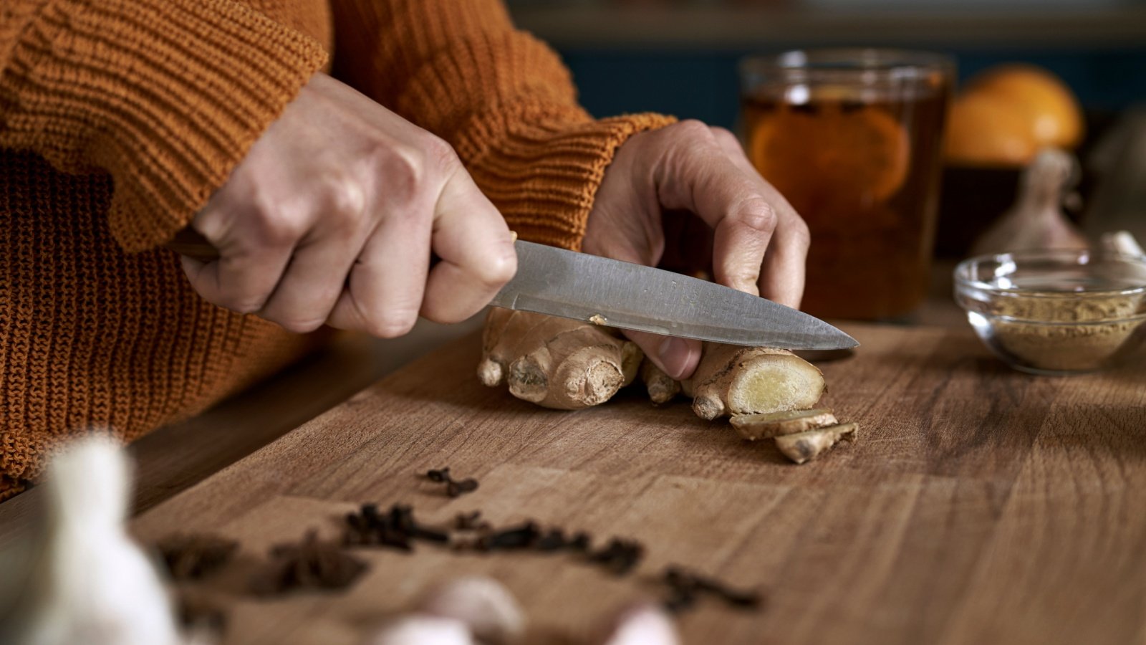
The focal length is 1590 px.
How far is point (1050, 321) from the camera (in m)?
0.60
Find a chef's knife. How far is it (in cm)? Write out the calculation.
Pixel: (632, 299)
Opposite edges: (185, 230), (855, 345)
Apparent size = sqrt((855 - 185)^2 + (345 - 230)^2) = 680 px
Real size ≈ 24.5 cm
Depth = focal length * real size / apparent size = 1590 * 24.5 / 680 = 57.3 cm
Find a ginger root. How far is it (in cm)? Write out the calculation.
Pixel: (555, 360)
Opposite edges: (483, 347), (636, 373)
Apparent size = sqrt((636 - 483)^2 + (373 - 347)^2) = 155 px
Real size ≈ 5.8 cm
Depth = focal length * real size / apparent size = 1590 * 5.8 / 155 = 59.5 cm
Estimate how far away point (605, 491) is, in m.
0.52
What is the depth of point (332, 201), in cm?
50.3
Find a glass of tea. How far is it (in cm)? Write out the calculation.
Pixel: (853, 167)
Opposite edges: (830, 49), (885, 318)
Apparent size = sqrt((885 - 830)^2 + (318 - 49)^2) = 275 px
Real size ≈ 12.3 cm
Depth = focal length * real size / apparent size = 1590 * 12.3 / 275 = 71.1 cm
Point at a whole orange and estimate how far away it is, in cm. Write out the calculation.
Pixel: (1035, 101)
Opposite edges: (988, 69), (1082, 133)
Apparent size = sqrt((1082 - 988)^2 + (133 - 69)^2) = 114 px
Real size ≈ 6.5 cm
Depth = focal length * real size / apparent size = 1590 * 6.5 / 114 = 90.7 cm
